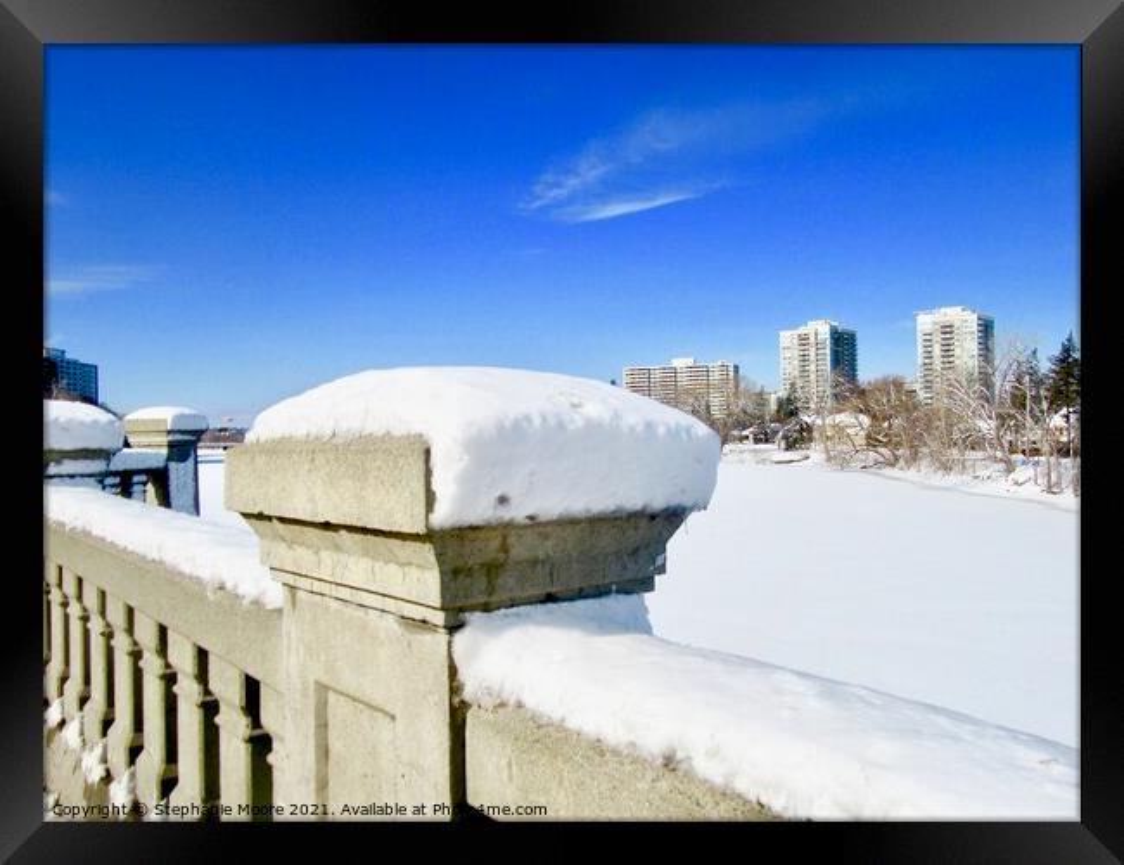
<question>Determine whether the snow-covered concrete pillar @ [441, 549] is positioned at a distance of less than 3m from the camera. Yes or no?</question>
<answer>Yes</answer>
<question>How much distance lies between the snow-covered concrete pillar @ [441, 549] and pixel [600, 440], point to point? Roughly is fine. Tell me briefly.</question>
<answer>The distance is about 0.3m.</answer>
<question>Is distance camera to pixel [396, 670] smaller than 3m? Yes or no?</question>
<answer>Yes</answer>
<question>Pixel [472, 679] — depth? Roughly is fine. Tell me briefly.</question>
<answer>Somewhere near 1.6m.</answer>
<question>How far does the camera sit from pixel [519, 578]? Roughly is fine. Tell me briefly.</question>
<answer>Looks like 1.6m.</answer>
